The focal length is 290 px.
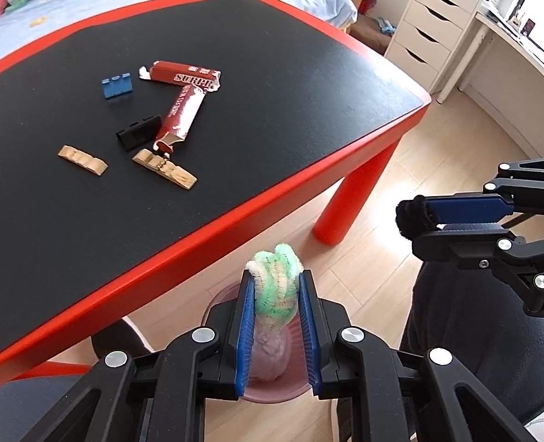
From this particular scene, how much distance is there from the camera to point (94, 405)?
5.2 centimetres

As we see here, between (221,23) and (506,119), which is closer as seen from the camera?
(221,23)

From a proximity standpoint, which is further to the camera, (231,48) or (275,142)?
(231,48)

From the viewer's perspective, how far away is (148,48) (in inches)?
12.21

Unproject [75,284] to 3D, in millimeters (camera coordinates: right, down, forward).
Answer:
(-133, 44, 158)

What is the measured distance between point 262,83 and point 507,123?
203.2 centimetres

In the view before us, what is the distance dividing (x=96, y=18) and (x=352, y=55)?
469mm

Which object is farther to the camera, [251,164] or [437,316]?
[437,316]

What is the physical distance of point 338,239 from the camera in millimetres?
727

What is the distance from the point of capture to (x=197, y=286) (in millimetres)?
640

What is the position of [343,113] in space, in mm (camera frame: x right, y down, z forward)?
(78, -117, 292)

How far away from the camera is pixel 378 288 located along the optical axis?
71.1 cm

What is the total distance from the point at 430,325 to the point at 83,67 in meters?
0.525

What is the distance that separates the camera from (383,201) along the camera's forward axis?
2.832 ft

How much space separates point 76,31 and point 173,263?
0.459 meters

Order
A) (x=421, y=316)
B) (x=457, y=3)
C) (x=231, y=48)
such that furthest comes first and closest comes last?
(x=457, y=3) > (x=231, y=48) > (x=421, y=316)

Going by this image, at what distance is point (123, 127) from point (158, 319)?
0.481 metres

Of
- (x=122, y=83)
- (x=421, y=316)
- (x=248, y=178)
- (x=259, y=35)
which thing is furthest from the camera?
(x=259, y=35)

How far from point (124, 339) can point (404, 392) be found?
0.593 m

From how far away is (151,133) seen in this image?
22.7 cm

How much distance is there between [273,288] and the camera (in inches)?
4.33

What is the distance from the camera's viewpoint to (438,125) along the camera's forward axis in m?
1.196

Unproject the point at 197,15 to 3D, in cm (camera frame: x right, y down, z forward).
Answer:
(-13.0, -34.8, 38.5)
